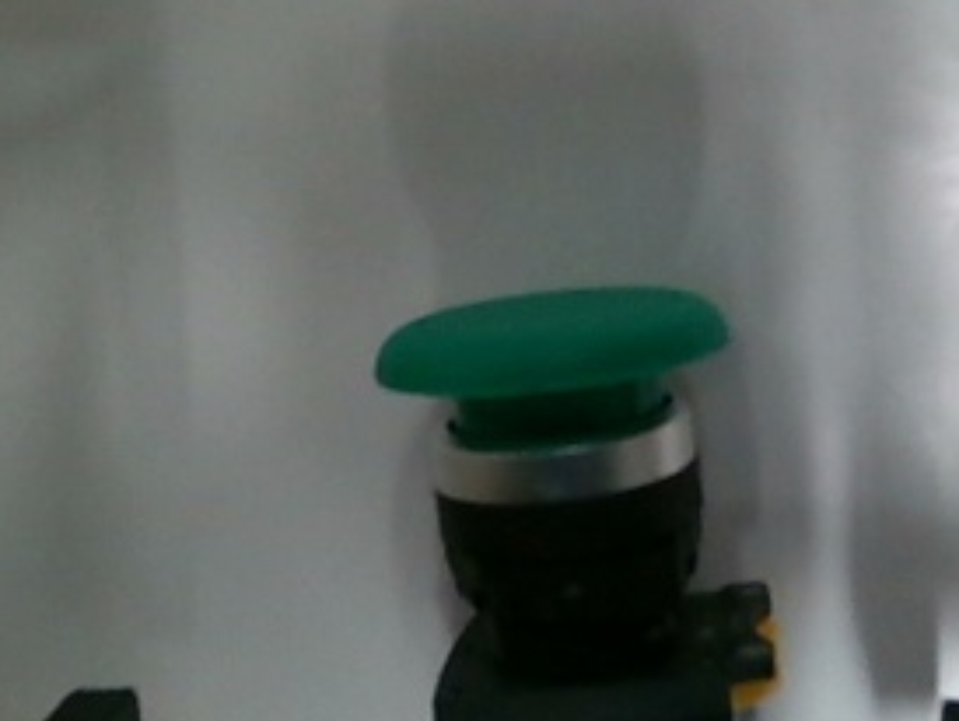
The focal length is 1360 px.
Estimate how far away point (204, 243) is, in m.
0.19
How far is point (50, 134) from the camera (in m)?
0.19
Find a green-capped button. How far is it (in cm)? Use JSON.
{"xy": [544, 372], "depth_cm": 15.9}
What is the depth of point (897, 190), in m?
0.18
